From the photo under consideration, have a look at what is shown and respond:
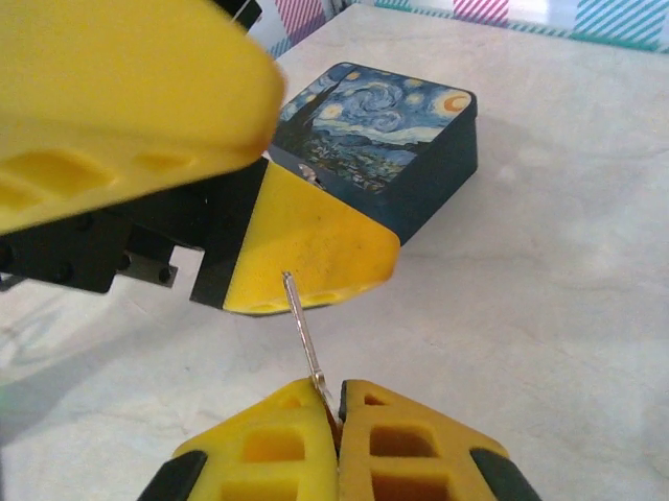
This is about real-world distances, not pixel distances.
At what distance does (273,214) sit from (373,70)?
1.015 feet

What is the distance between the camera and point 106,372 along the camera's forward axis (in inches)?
14.90

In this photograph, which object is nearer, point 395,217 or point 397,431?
point 397,431

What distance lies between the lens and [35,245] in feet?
0.339

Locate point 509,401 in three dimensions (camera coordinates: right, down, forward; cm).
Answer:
(11.4, 9.5, 25.8)

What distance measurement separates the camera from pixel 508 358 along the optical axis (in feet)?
0.898

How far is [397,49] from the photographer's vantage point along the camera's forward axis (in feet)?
1.826

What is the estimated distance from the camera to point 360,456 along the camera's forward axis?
0.062 meters

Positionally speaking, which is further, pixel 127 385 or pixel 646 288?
pixel 127 385

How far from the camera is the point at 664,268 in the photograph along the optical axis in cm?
27.6

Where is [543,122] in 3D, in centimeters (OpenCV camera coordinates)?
(20.5, -12.4, 39.1)

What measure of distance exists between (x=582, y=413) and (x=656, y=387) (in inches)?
1.74

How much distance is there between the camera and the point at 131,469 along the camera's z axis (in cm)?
31.2

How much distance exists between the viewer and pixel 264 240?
0.470 ft

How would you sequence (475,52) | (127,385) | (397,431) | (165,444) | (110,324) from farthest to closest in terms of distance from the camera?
(475,52) > (110,324) > (127,385) > (165,444) > (397,431)

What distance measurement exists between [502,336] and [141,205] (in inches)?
9.73

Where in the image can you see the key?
(302, 332)

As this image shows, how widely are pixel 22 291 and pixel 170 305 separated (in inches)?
9.47
